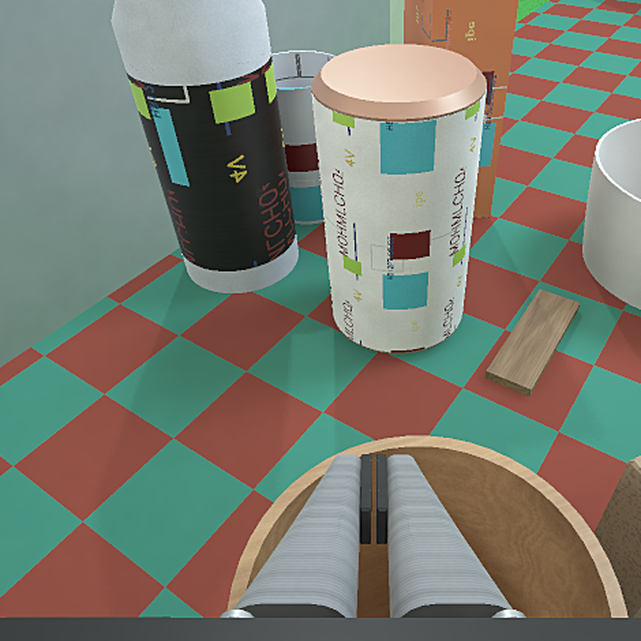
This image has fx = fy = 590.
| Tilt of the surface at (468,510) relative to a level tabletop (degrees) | 81 |
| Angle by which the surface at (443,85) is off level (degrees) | 0 |
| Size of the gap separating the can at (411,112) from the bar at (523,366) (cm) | 2.4 |
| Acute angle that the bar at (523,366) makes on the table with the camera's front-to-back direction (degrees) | 41 |
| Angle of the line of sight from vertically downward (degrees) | 48 |
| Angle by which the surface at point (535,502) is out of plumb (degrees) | 4 |
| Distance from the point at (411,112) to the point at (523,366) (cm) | 12.7 |
